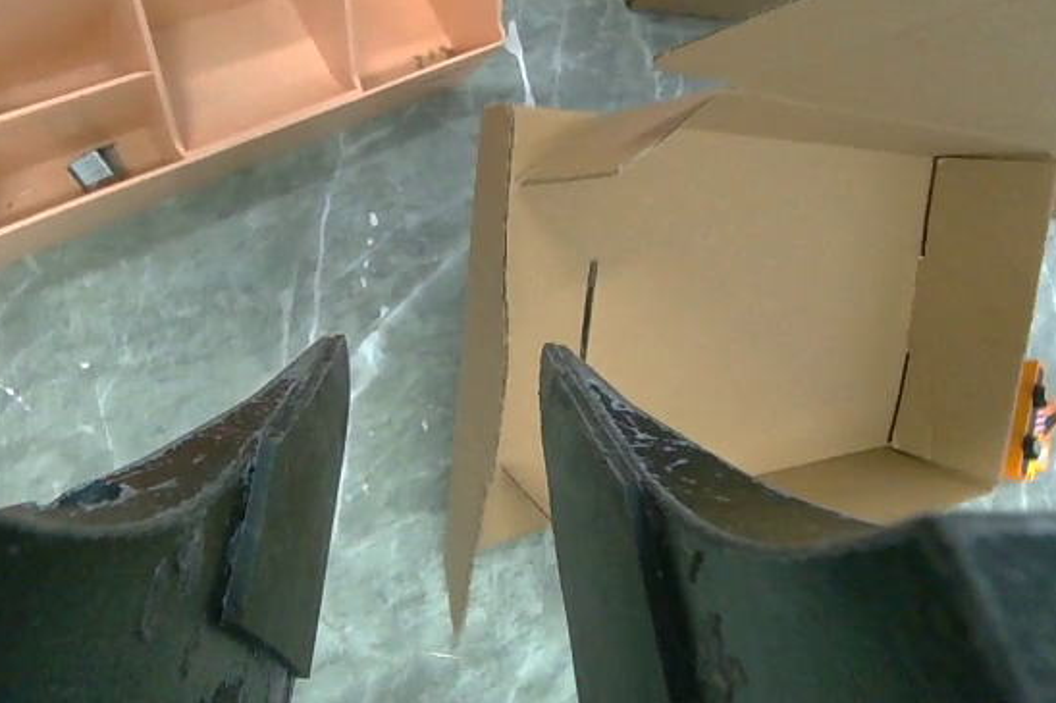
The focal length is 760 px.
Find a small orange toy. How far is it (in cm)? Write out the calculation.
Pixel: (1037, 415)
Edge pixels: (1026, 480), (1044, 383)
Size in the image = sqrt((1044 - 1026)**2 + (480 - 383)**2) = 99 px
Real size ~ 6.6 cm
Depth = focal length * real size / size in the image = 760 * 6.6 / 99 = 50.7 cm
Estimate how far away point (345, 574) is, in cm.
31.4
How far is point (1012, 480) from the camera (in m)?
0.51
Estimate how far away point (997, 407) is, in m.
0.41
